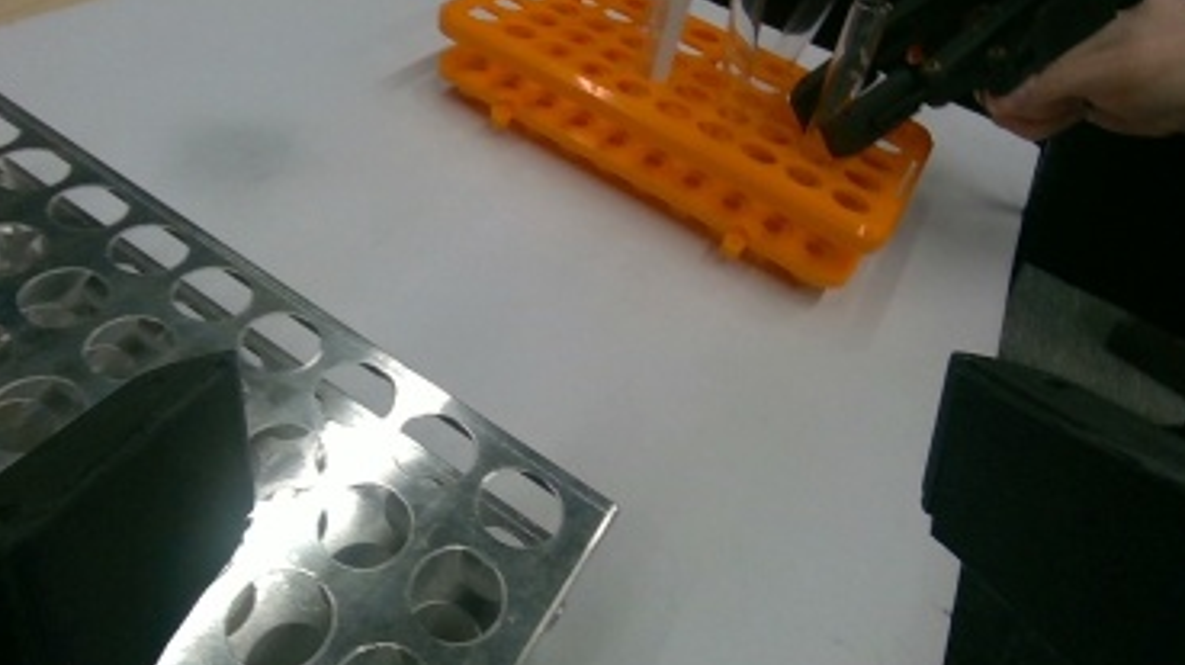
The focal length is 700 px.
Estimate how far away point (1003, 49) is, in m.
0.275
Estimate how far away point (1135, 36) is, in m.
0.299
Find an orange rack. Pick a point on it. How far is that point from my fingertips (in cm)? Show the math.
Where the fingertips would meet: pixel (587, 367), depth ≈ 11.2 cm
Orange rack: pixel (695, 136), depth ≈ 31.4 cm
Forward = object depth − fingertip depth = 31.4 − 11.2 = 20.2 cm
Right of the fingertips ≈ 6.8 cm
Down from the fingertips ≈ -9.3 cm
Distance = √(forward² + right² + down²) = √(20.2² + 6.8² + (-9.3)²) = 23.3 cm
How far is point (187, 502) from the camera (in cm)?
7.4
